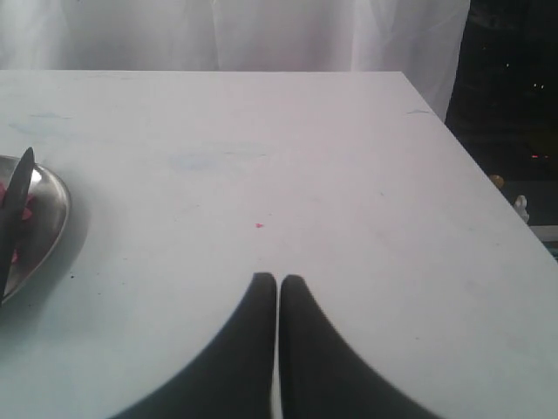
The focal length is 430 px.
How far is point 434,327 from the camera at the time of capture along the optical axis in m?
0.31

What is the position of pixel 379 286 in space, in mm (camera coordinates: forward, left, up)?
(342, -81, -77)

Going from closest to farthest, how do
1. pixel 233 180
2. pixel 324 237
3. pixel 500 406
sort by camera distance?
pixel 500 406 → pixel 324 237 → pixel 233 180

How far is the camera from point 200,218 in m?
0.41

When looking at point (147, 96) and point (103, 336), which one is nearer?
point (103, 336)

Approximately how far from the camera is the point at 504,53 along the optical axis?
206.8 centimetres

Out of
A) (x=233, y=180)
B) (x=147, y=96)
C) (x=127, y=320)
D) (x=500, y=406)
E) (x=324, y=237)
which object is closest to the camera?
(x=500, y=406)

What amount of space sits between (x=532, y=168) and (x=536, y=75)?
21.60 inches

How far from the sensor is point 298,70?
2.393ft

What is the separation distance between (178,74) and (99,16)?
0.462 feet

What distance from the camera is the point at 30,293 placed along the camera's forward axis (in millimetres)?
338

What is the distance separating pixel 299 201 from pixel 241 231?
0.07 metres

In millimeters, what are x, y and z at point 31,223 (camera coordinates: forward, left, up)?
(393, 223, -31)

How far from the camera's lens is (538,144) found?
1.97 meters

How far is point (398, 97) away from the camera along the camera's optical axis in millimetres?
632

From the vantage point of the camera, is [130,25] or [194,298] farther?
[130,25]

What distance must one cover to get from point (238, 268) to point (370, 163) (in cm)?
21.2

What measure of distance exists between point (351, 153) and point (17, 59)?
1.883ft

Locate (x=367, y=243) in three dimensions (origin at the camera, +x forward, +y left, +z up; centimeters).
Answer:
(38.3, -8.0, -4.8)

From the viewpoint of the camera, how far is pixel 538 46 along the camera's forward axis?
2.02m

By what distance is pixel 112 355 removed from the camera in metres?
0.29

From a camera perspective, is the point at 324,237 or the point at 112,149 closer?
the point at 324,237

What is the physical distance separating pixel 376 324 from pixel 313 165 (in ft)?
0.71
